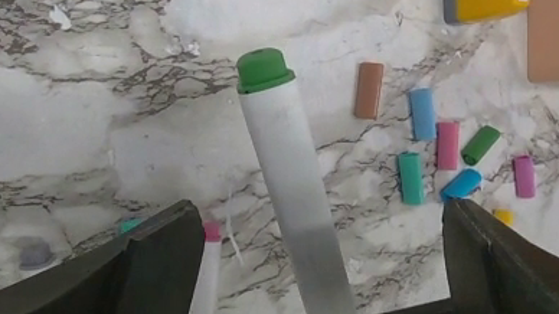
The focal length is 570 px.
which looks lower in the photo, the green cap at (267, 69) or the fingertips the fingertips
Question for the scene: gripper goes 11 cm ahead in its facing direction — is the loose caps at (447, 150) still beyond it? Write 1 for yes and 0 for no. 1
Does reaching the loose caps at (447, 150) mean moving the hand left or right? right
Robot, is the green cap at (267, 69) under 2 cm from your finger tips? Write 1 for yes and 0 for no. 0
